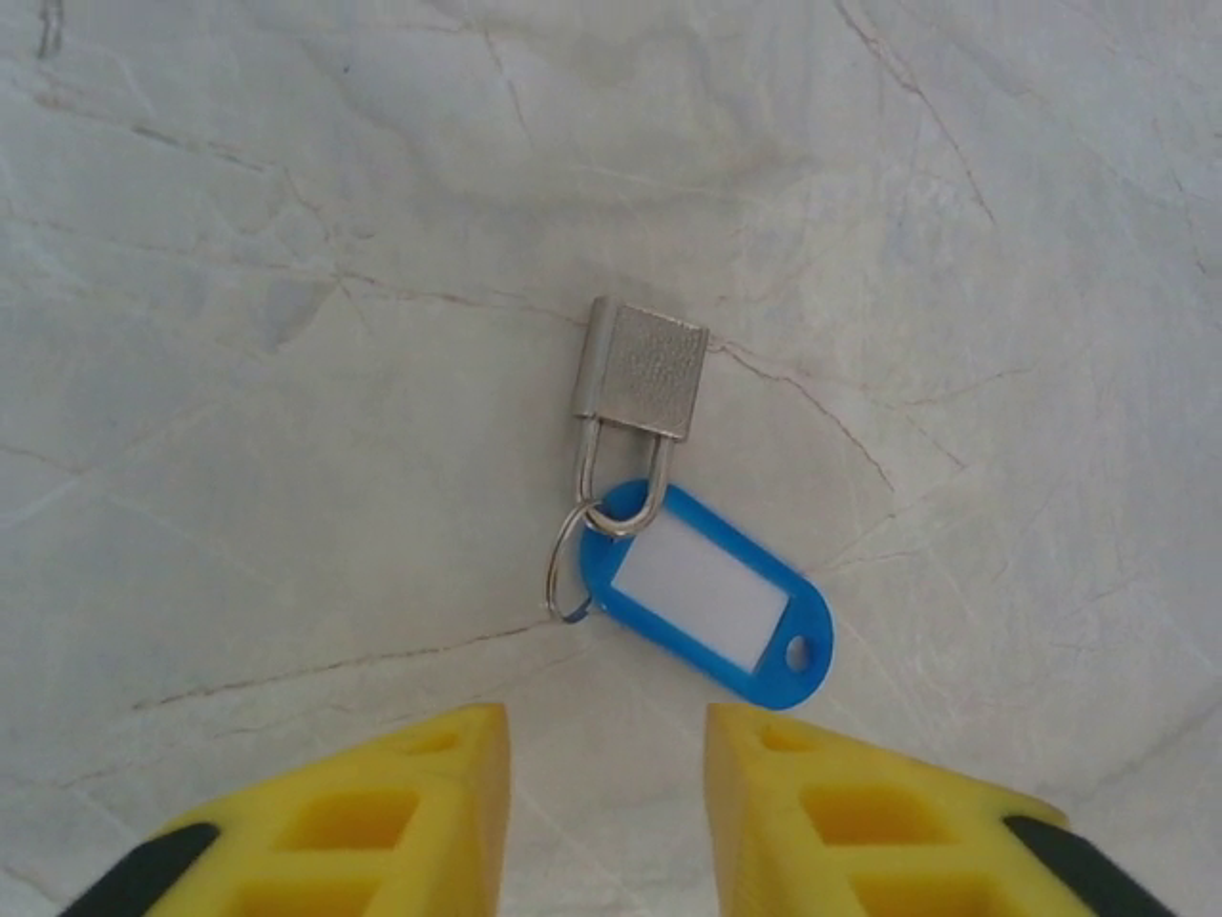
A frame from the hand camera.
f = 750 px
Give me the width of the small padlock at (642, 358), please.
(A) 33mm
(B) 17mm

(B)

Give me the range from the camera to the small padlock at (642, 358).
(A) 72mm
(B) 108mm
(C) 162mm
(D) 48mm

(B)

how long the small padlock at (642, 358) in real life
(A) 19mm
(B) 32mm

(B)

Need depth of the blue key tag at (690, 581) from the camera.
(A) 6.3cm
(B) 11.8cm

(B)

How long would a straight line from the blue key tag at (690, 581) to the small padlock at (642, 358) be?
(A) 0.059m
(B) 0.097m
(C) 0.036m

(C)

